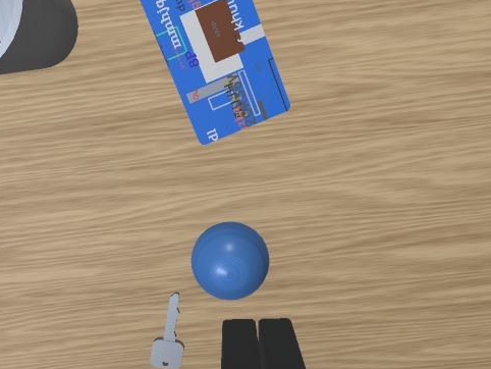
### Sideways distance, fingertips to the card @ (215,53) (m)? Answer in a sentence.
To be in line with the card @ (215,53), the fingertips should slide 0.017 m to the left.

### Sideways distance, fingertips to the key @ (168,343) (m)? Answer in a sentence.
To be in line with the key @ (168,343), the fingertips should slide 0.047 m to the left.

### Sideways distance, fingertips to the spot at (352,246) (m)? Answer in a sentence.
To be in line with the spot at (352,246), the fingertips should slide 0.063 m to the right.

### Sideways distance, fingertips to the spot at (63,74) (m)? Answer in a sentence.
To be in line with the spot at (63,74), the fingertips should slide 0.099 m to the left.

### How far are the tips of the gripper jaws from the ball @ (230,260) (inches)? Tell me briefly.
Straight-line range from the fingertips to the ball @ (230,260): 3.0 in.

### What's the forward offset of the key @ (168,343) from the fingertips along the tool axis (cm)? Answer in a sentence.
The fingertips would draw level with the key @ (168,343) after a forward move of 11.8 cm.

